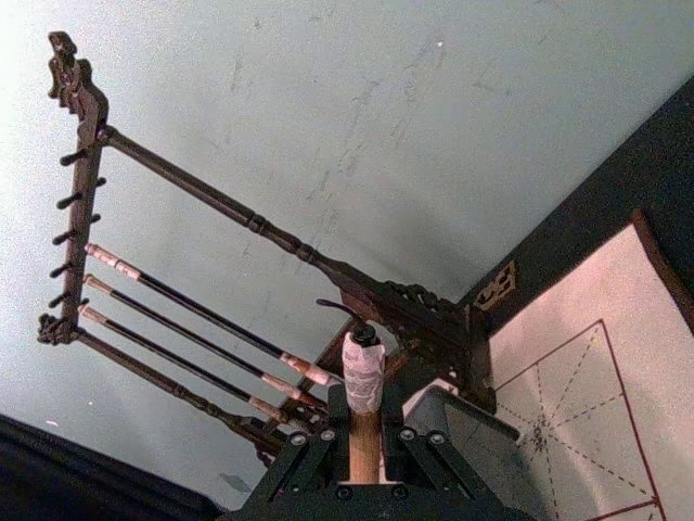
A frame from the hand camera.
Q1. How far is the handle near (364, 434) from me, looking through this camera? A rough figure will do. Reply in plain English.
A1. Close to 16 centimetres.

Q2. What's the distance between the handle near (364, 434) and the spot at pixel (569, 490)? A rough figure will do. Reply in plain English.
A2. They're about 12 centimetres apart.

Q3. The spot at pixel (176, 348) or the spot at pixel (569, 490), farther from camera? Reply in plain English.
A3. The spot at pixel (176, 348) is the more distant one.

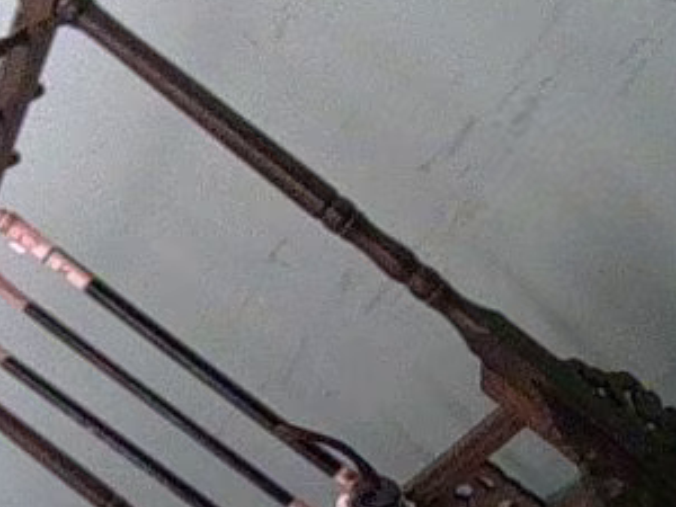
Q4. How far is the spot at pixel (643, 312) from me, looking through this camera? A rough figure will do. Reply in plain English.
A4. Close to 43 centimetres.

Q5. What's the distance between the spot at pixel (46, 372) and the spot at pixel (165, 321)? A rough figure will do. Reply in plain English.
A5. They're about 13 centimetres apart.

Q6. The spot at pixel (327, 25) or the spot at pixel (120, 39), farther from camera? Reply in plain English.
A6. The spot at pixel (327, 25) is the more distant one.

